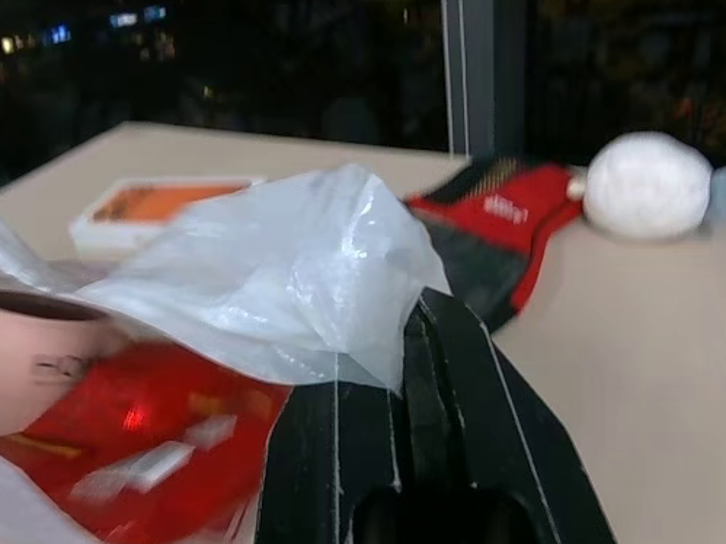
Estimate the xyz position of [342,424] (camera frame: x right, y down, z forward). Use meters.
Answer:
(-0.002, 0.017, 0.063)

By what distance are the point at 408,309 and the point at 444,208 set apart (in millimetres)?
383

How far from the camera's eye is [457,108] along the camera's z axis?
2.563 ft

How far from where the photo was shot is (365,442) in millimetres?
61

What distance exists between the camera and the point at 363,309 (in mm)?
76

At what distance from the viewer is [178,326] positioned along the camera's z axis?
0.276 feet

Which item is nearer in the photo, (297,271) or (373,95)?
(297,271)

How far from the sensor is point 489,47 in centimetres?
75.0

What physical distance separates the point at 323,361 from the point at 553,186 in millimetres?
428

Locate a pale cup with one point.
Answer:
[10,357]

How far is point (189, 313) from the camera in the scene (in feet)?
0.277

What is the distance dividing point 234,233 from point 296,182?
0.056ft

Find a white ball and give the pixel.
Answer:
(646, 184)

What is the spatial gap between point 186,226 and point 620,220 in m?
0.383

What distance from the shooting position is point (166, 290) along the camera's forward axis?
0.090m

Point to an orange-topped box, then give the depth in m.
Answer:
(156, 201), 0.564 m

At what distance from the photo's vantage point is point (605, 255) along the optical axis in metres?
0.430

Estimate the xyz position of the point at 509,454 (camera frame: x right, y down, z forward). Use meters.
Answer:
(0.015, 0.019, 0.062)

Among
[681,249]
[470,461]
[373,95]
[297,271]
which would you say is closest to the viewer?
[470,461]
